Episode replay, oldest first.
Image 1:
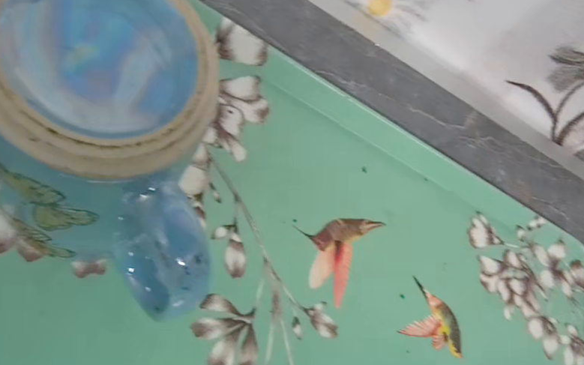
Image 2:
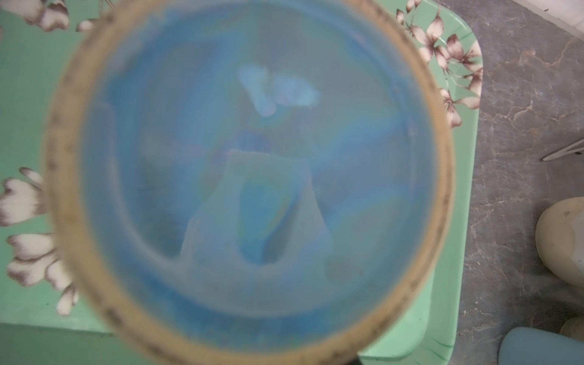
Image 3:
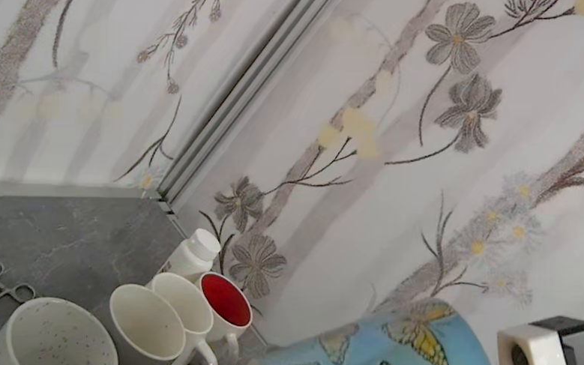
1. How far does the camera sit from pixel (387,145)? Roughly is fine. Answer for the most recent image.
80cm
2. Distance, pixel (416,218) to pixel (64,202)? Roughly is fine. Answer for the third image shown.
51cm
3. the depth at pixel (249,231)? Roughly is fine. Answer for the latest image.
89cm
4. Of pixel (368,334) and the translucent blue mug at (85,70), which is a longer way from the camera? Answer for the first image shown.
pixel (368,334)
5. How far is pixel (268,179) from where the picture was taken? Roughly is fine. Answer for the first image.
31cm
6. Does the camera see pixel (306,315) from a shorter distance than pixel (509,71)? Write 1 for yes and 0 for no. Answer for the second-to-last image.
1
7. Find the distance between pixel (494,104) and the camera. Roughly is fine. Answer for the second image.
22cm
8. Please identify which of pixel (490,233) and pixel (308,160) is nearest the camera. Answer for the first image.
pixel (308,160)
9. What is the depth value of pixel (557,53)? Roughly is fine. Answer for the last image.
72cm
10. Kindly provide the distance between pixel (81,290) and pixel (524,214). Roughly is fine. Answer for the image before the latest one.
39cm
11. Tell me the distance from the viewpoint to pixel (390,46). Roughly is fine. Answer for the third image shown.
81cm
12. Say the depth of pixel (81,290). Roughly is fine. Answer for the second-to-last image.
12cm
